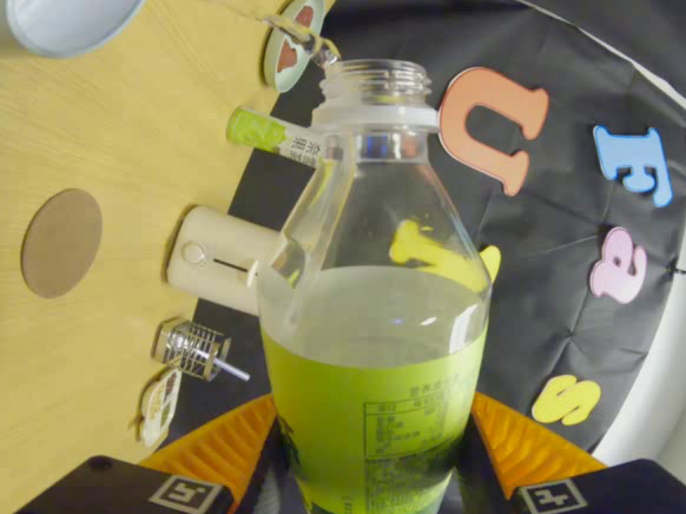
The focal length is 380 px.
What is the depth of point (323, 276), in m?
0.089
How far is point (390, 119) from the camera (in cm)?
9.3
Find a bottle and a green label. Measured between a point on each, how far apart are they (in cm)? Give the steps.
Bottle: pixel (375, 281), depth ≈ 8.7 cm
Green label: pixel (370, 419), depth ≈ 8.7 cm
Offset in the image plane ≈ 4.2 cm
Depth offset = 8.7 − 8.7 = 0.0 cm
Total distance = √(offset in the image plane² + depth offset²) = √(4.2² + 0.0²) = 4.2 cm
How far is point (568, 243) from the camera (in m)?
0.920
